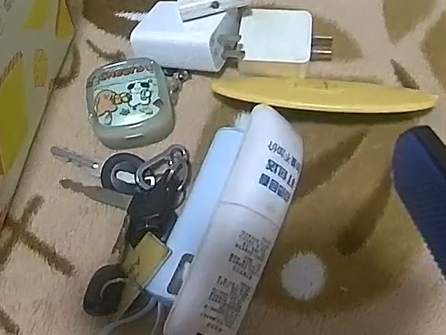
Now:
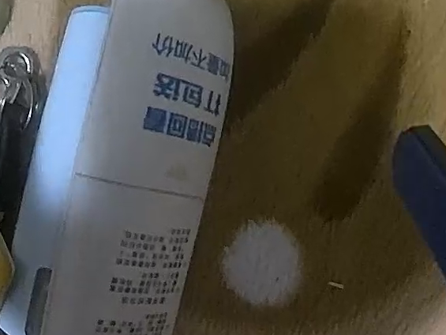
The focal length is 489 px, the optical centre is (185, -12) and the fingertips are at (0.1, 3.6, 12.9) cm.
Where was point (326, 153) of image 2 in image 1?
[345, 219]
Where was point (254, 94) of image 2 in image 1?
[309, 186]
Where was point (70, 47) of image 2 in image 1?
[216, 145]
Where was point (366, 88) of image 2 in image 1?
[373, 188]
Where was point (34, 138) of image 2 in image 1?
[186, 191]
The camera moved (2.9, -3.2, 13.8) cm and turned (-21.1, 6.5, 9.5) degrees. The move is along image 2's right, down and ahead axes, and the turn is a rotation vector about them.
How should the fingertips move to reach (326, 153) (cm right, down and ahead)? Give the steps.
Same point in image 1: (345, 219)
Lens distortion: too large to triangulate
Estimated depth: about 14.1 cm
Right of the camera: about 4.4 cm
Down from the camera: about 5.1 cm
Offset = (right, down, depth) - fingertips = (4.4, 5.1, 14.1) - (0.1, 3.6, 12.9) = (4.3, 1.5, 1.2) cm
Between the fingers? maybe
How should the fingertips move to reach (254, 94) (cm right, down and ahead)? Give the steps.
Same point in image 1: (309, 186)
Lens distortion: too large to triangulate
Estimated depth: about 15.3 cm
Right of the camera = (x - centre x) * depth / focal length = (254 - 185) * 15.3 / 489 = 2.2 cm
Down from the camera = (y - centre y) * depth / focal length = (94 - (-12)) * 15.3 / 489 = 3.3 cm
Offset = (right, down, depth) - fingertips = (2.2, 3.3, 15.3) - (0.1, 3.6, 12.9) = (2.1, -0.3, 2.4) cm
Between the fingers? no
